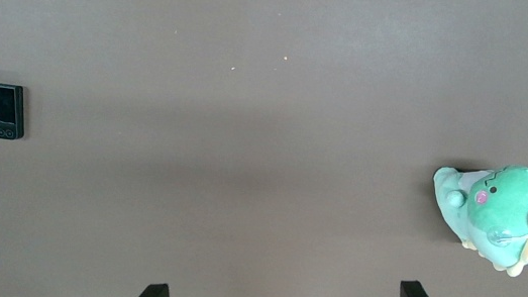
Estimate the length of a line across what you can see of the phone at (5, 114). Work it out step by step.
Physical span ≈ 8.5 cm
Opposite edges: (5, 84), (5, 138)
Span in the image = 138 - 84 = 54 px
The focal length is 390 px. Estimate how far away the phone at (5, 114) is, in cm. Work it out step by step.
Depth = focal length * physical span / span in the image = 390 * 8.5 / 54 = 61.4 cm
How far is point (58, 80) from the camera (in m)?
0.595
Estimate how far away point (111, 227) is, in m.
0.644
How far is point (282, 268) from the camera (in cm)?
65.4
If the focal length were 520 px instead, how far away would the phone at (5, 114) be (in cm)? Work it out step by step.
Depth = focal length * physical span / span in the image = 520 * 8.5 / 54 = 81.9 cm
